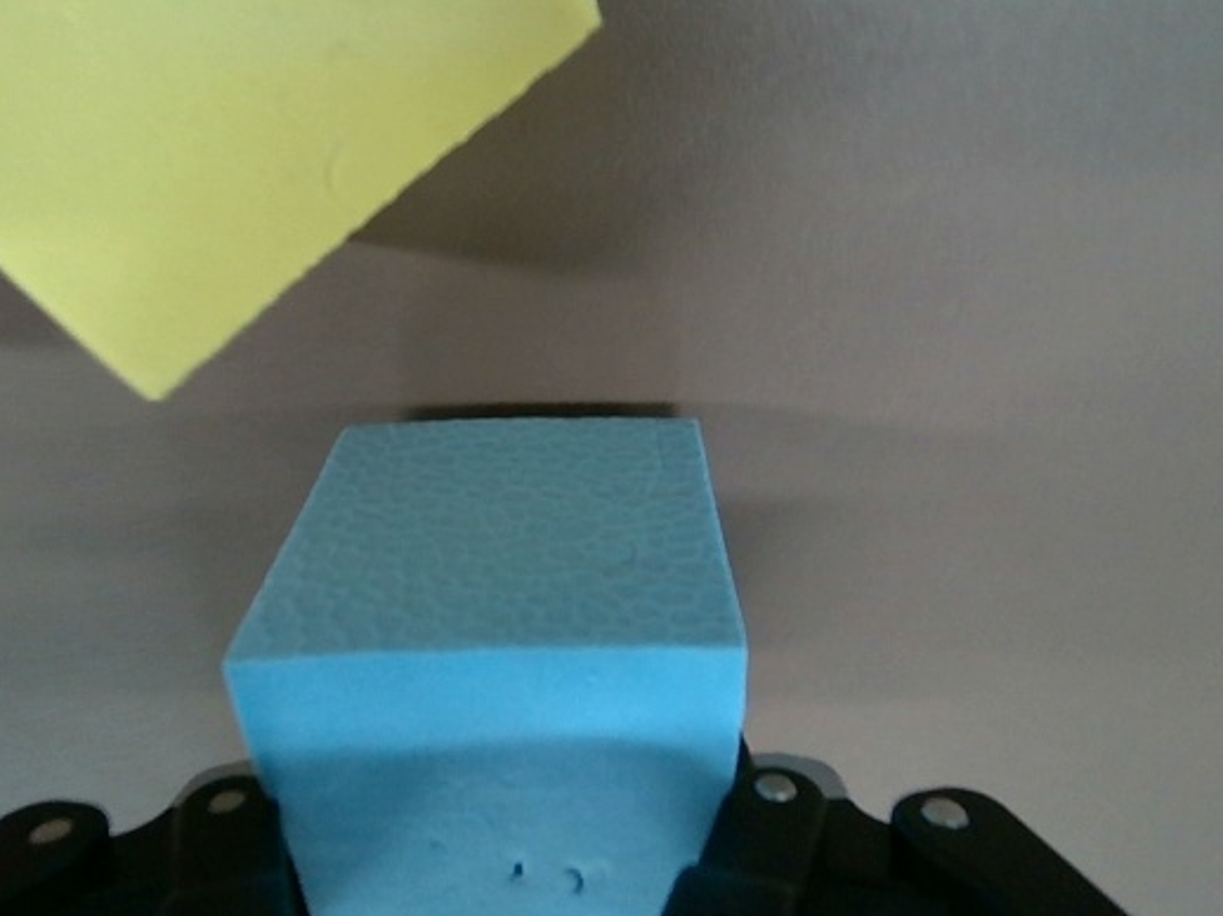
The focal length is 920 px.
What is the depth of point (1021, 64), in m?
0.134
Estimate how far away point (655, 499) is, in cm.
12.8
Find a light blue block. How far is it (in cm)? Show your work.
Pixel: (489, 662)
Opposite edges: (227, 676), (744, 676)
Apparent size = 744 - 227 = 517 px
Real size: about 5.8 cm
Depth = focal length * real size / apparent size = 920 * 5.8 / 517 = 10.3 cm
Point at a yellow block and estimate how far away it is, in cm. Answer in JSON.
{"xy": [159, 38], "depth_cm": 7.9}
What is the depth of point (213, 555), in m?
0.176
